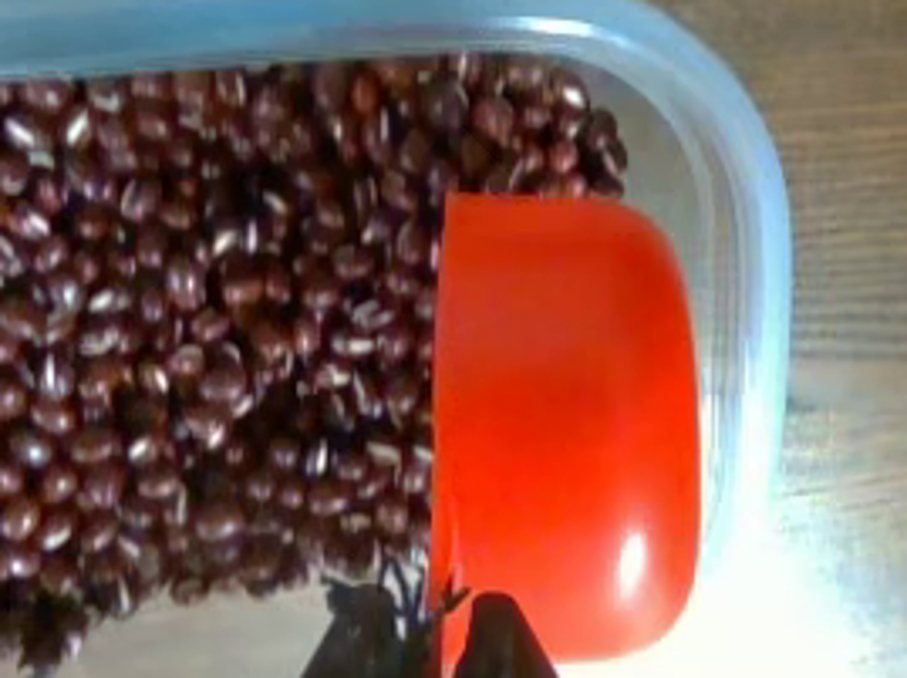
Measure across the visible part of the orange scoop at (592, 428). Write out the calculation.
True size ≈ 2.8 cm
Endpoints: (436, 428), (696, 428)
Apparent size = 696 − 436 = 260 px
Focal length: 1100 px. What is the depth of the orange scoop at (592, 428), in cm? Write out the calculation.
Depth = focal length × true size ÷ apparent size = 1100 × 2.8 ÷ 260 = 11.8 cm
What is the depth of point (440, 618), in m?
0.084
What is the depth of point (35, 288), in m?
0.160
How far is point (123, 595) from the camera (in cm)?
17.8
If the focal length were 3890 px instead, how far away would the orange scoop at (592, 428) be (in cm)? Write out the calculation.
Depth = focal length × true size ÷ apparent size = 3890 × 2.8 ÷ 260 = 41.9 cm
